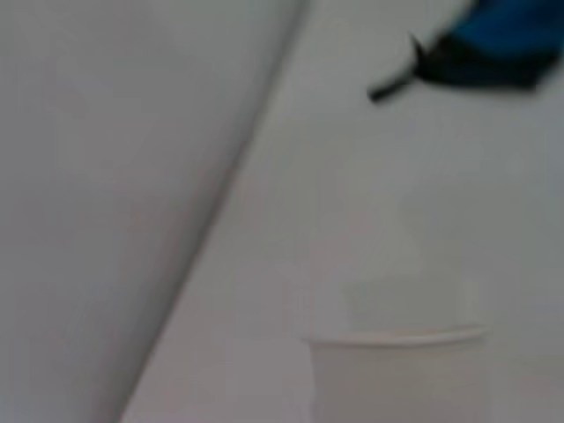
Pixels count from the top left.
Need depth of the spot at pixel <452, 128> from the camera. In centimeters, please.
39.8
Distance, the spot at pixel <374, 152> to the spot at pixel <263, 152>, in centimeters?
11.1
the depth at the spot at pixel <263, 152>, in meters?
0.483
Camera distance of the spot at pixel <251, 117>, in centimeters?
50.4
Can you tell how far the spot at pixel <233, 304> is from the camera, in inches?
15.2
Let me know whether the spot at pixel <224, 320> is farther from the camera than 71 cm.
No.
